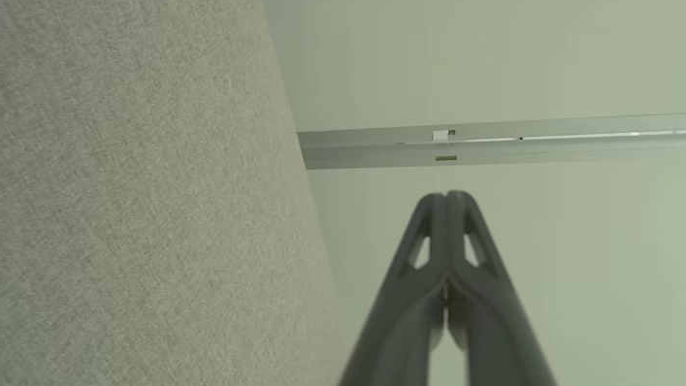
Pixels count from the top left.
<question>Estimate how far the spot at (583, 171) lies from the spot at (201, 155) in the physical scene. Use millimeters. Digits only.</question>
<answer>586</answer>
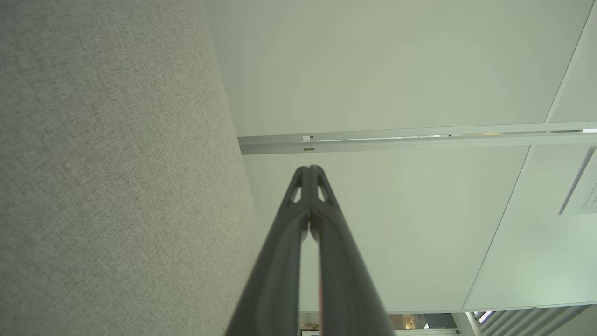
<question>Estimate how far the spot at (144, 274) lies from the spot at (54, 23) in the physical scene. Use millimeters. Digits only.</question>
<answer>192</answer>
